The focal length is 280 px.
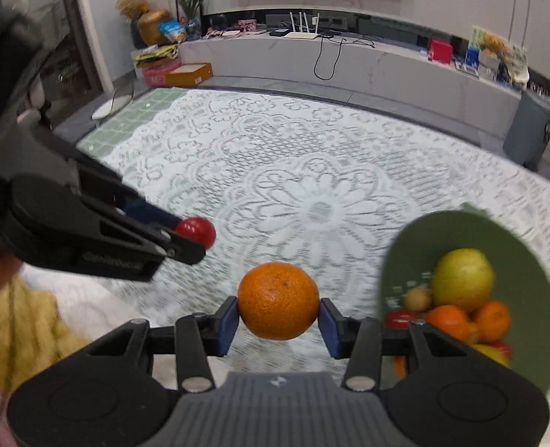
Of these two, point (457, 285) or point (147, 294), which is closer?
point (457, 285)

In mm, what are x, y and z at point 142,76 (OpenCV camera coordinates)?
(-1169, -1315, 2027)

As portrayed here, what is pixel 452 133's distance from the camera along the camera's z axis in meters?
1.25

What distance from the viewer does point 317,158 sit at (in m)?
0.42

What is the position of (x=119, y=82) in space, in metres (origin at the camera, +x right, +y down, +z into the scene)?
(-1.553, -1.429, 2.217)

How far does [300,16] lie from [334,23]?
23.7 centimetres

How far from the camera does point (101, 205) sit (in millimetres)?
120

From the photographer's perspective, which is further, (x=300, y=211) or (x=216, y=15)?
(x=216, y=15)

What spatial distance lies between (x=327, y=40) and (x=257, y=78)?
574 millimetres

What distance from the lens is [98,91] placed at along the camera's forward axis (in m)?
2.15

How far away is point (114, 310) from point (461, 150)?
1.993 ft

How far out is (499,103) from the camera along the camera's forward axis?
1.10 metres

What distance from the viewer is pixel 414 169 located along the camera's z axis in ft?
1.29

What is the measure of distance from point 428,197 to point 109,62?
116.05 inches

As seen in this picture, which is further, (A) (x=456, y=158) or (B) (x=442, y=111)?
(B) (x=442, y=111)

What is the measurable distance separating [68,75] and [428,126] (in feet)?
10.01

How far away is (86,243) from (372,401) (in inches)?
4.13

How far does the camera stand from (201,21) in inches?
70.89

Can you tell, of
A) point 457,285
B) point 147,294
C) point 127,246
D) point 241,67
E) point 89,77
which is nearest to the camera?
point 127,246

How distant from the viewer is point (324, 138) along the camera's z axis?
458 mm

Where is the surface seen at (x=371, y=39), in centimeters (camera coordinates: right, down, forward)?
(62.1, -121.4, 145.5)

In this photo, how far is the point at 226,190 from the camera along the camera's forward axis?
38.1 centimetres

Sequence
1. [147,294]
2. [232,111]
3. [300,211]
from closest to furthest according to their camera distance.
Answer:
[147,294] < [300,211] < [232,111]
